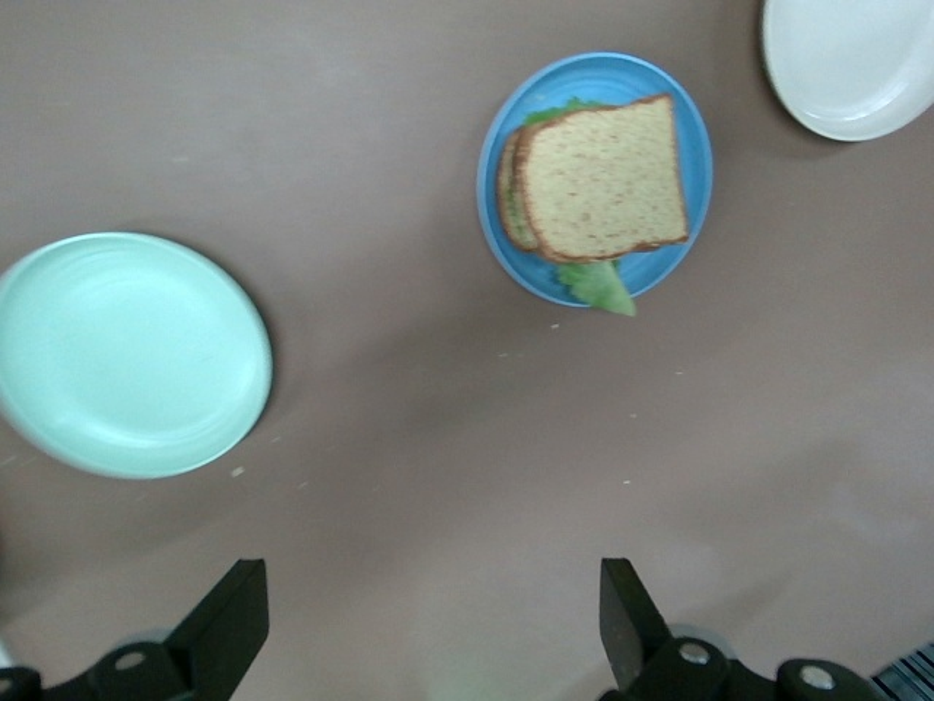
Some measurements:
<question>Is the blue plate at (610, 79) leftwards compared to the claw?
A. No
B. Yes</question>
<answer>A. No</answer>
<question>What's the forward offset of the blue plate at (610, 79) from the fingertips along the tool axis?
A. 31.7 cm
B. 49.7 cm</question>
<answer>A. 31.7 cm</answer>
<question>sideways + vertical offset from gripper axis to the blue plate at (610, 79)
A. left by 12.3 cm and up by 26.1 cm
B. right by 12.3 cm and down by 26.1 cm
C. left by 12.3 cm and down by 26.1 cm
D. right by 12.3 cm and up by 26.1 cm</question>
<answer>D. right by 12.3 cm and up by 26.1 cm</answer>
